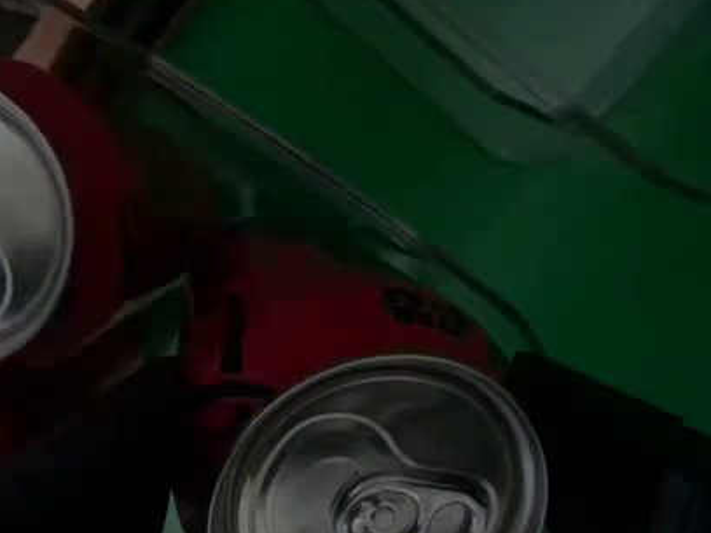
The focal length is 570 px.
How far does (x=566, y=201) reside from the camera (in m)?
0.236

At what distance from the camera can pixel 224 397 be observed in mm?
88

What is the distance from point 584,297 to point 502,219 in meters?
0.047

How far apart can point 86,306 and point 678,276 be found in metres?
0.227

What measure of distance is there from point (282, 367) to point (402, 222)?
150mm

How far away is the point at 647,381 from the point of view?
24.8 cm

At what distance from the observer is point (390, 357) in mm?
85

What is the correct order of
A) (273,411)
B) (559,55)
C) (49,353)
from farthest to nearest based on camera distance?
(559,55)
(49,353)
(273,411)

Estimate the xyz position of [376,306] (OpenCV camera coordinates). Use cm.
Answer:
(0.3, 0.7, 9.7)

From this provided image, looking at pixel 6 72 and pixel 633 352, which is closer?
pixel 6 72

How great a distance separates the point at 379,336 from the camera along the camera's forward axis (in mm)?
92

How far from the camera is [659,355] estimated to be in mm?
247

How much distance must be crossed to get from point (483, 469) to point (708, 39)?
214 millimetres

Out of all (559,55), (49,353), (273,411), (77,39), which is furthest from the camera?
(559,55)

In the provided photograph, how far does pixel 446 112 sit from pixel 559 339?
4.06 inches

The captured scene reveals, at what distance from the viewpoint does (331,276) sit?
0.347ft

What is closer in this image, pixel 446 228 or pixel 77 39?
pixel 77 39

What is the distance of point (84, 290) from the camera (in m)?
0.105

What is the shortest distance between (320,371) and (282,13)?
0.579 feet

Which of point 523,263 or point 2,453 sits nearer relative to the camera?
point 2,453

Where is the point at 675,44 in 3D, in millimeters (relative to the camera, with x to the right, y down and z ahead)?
(119, -83, 231)

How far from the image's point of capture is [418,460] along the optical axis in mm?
88

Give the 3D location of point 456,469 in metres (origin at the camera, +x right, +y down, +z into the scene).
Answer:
(0.015, 0.031, 0.089)
